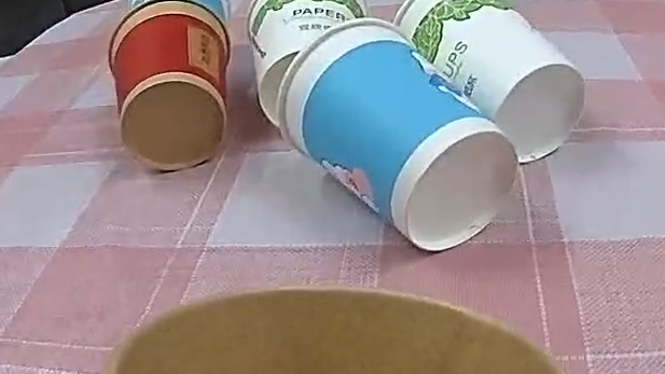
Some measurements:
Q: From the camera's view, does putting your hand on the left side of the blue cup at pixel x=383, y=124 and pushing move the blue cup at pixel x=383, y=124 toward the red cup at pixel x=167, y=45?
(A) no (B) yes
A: A
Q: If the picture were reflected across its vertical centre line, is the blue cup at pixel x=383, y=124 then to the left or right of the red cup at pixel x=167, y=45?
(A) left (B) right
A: A
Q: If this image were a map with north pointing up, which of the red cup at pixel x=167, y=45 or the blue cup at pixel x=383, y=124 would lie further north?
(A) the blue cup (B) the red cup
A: B
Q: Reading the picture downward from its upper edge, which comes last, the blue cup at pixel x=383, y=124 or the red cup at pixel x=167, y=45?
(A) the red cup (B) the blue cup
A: B
